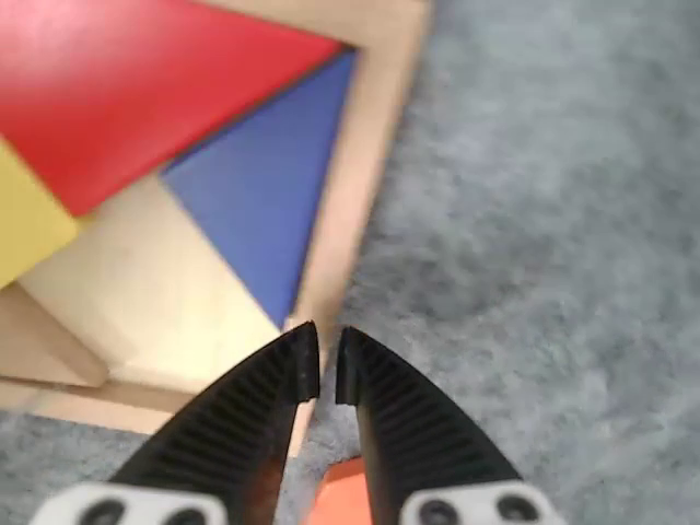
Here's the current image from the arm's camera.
Give me the depth of the blue triangle @ (268,186).
Options: 10.6 cm | 5.6 cm | 2.9 cm
10.6 cm
The spot at (240,480) — depth?
Options: 5.2 cm | 8.0 cm
8.0 cm
what is distance of the spot at (555,401) to the camera
Options: 14.6 cm | 28.1 cm | 54.1 cm | 7.6 cm
14.6 cm
Based on this photo, what's the distance between the spot at (84,31) and the blue triangle @ (268,186)?
Options: 1.2 cm | 2.3 cm | 0.7 cm | 4.4 cm
4.4 cm
